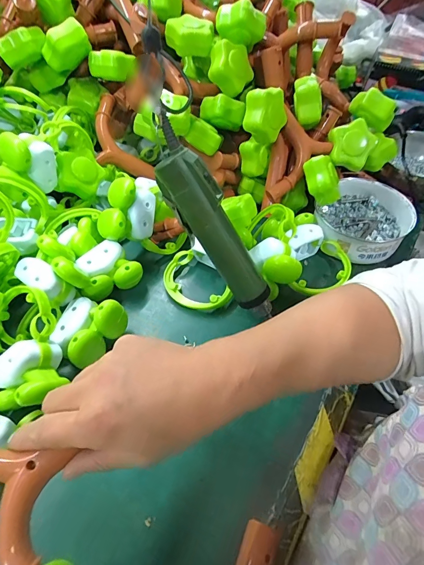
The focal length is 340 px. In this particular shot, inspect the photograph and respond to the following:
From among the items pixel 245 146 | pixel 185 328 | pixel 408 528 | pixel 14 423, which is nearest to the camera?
pixel 408 528

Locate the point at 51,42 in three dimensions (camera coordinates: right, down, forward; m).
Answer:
(-0.211, -0.315, 0.447)

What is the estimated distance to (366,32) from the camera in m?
0.73

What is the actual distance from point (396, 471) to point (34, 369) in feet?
1.05

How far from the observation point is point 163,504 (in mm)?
328

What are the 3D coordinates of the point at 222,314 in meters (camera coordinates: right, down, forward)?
(0.015, 0.043, 0.460)

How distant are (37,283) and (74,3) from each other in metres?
0.41

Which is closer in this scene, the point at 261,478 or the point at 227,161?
the point at 261,478

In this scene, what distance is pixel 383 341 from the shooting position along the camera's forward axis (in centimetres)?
28.2

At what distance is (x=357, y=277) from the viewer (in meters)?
0.33

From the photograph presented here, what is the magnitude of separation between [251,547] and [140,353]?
0.648ft

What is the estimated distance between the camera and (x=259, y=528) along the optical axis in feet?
0.95

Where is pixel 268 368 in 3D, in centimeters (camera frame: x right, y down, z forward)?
(3.9, 6.0, 23.7)

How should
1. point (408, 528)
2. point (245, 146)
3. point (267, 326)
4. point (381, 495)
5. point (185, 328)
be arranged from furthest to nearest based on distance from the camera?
point (245, 146)
point (185, 328)
point (267, 326)
point (381, 495)
point (408, 528)

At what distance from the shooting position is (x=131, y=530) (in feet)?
1.02

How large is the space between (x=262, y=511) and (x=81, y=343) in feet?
0.83

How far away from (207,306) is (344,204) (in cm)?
29.2

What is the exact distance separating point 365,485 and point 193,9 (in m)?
0.63

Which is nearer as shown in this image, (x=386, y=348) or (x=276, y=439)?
(x=386, y=348)

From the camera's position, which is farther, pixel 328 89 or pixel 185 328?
pixel 328 89

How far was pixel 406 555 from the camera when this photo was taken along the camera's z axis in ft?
0.60

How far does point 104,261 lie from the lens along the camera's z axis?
444mm

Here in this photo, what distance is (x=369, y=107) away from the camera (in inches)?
19.60
